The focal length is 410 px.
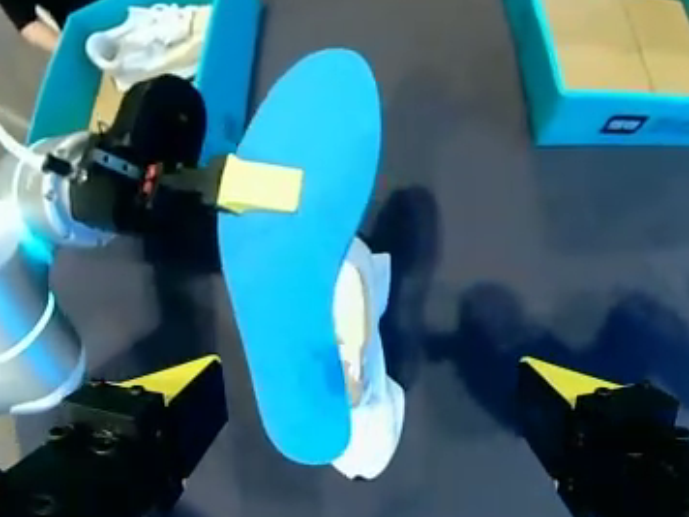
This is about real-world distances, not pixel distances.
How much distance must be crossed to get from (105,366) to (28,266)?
0.371 meters

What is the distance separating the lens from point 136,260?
1.935 feet

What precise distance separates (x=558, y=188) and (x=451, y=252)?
0.538ft

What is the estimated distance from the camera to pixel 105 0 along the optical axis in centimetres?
51.5

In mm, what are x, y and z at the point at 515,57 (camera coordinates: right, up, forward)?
(244, 285, 494)

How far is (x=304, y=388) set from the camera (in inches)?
8.92

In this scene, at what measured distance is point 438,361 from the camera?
47.6 centimetres

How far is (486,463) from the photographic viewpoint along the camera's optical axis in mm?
446

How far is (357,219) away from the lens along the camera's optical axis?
0.640ft

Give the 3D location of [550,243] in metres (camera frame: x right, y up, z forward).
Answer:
(0.255, 0.015, 0.460)

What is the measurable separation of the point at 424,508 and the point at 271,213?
0.451 m

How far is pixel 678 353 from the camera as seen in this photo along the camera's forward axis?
400 mm

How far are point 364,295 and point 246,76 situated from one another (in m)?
0.381

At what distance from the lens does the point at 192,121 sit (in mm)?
264

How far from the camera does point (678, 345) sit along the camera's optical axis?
0.401 metres

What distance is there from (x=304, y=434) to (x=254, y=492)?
1.196ft

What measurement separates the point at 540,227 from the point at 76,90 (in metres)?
0.815

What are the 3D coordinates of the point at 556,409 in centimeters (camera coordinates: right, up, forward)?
(5.1, -3.8, 8.5)

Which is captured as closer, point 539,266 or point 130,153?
point 130,153

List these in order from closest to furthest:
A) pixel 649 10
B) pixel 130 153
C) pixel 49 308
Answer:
pixel 130 153 < pixel 49 308 < pixel 649 10

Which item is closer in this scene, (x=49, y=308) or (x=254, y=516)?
(x=49, y=308)

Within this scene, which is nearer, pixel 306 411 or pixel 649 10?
pixel 306 411

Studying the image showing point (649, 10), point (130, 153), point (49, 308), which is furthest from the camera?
point (649, 10)
